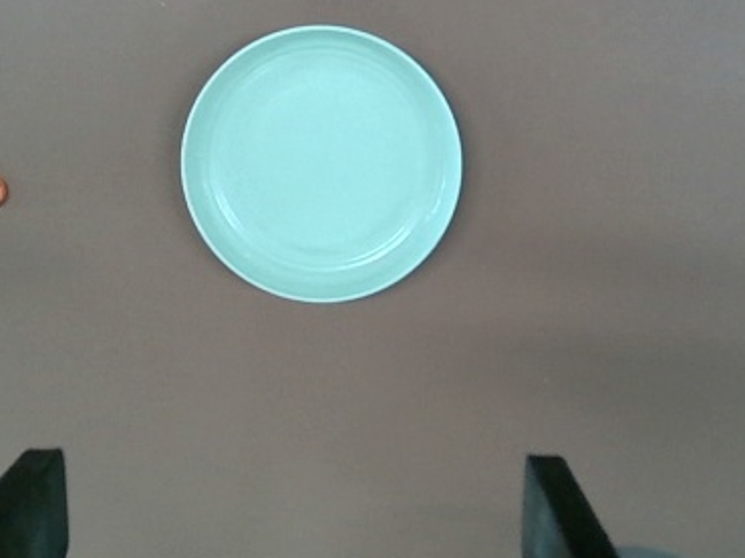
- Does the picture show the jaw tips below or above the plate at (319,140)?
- below
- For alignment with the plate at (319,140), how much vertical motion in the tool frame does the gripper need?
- up by 1.9 inches
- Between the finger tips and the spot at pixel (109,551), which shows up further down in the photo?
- the spot at pixel (109,551)
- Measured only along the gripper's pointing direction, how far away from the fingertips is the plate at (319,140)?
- approximately 16.2 inches
